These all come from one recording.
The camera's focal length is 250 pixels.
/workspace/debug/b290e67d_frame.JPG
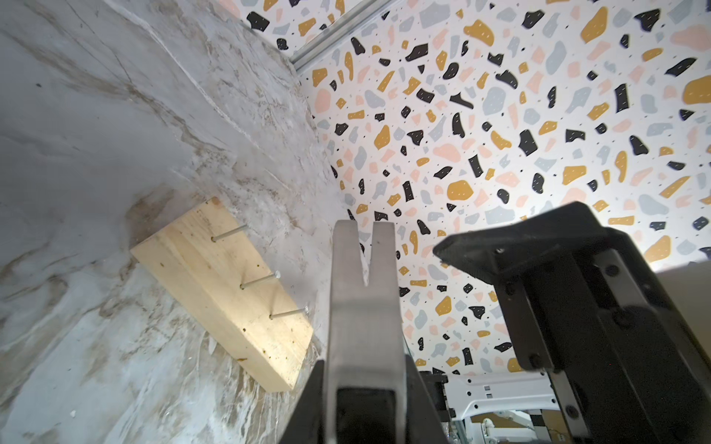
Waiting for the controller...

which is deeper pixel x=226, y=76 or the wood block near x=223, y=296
Pixel x=226, y=76.

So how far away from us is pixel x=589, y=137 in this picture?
0.591 meters.

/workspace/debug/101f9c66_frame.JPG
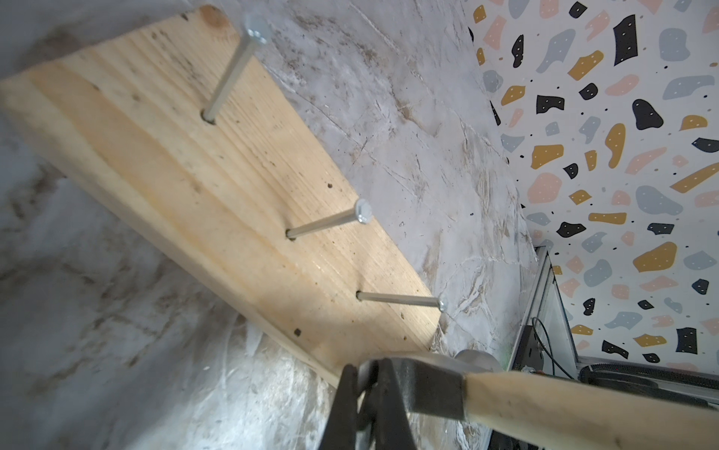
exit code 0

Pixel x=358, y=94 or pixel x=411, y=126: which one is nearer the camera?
Pixel x=358, y=94.

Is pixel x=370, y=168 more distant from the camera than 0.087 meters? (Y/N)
Y.

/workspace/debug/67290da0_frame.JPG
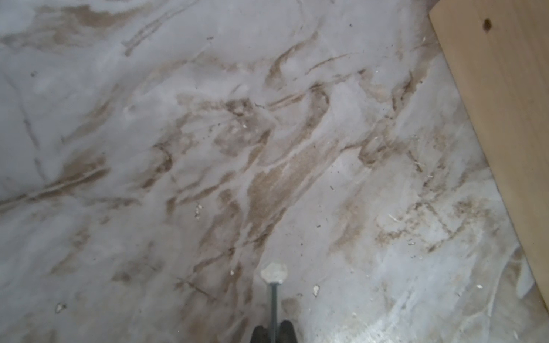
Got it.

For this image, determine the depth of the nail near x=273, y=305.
0.098 meters.

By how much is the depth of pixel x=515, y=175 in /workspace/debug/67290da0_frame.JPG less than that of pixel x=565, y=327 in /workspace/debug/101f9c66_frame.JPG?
0.447 meters.

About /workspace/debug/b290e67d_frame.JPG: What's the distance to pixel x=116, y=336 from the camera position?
0.185 meters.

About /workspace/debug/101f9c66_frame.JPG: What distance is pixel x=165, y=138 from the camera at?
0.085 meters.

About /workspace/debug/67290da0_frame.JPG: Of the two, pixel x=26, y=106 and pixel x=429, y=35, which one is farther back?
Pixel x=429, y=35.

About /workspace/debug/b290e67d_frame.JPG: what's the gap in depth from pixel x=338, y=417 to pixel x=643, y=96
0.498 meters.

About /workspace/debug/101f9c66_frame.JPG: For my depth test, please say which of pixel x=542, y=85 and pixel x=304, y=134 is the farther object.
Pixel x=542, y=85.

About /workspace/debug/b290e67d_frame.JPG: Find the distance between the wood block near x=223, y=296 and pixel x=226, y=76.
0.328 meters.

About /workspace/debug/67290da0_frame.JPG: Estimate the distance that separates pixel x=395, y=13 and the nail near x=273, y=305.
0.135 meters.

